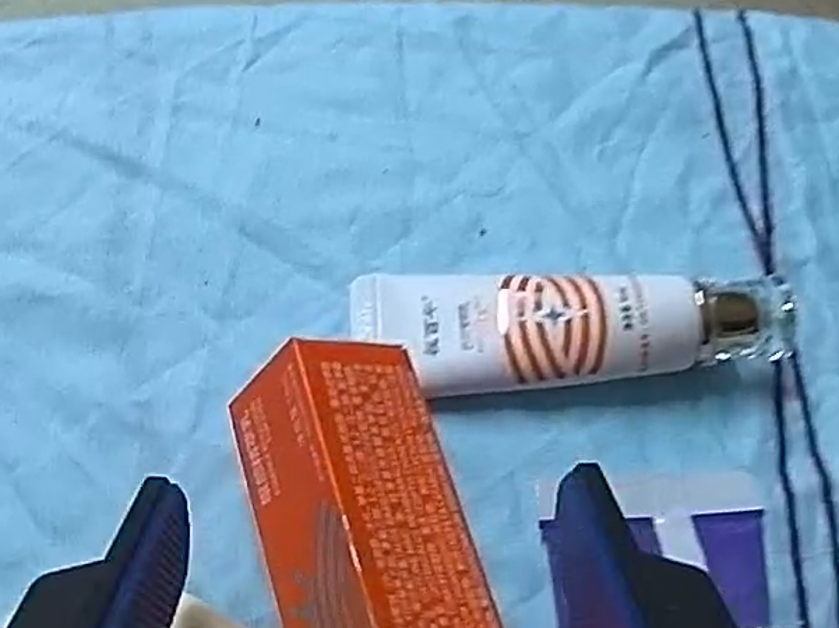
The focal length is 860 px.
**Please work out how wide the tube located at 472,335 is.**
0.8 inches.

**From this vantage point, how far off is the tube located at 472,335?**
6.4 inches.

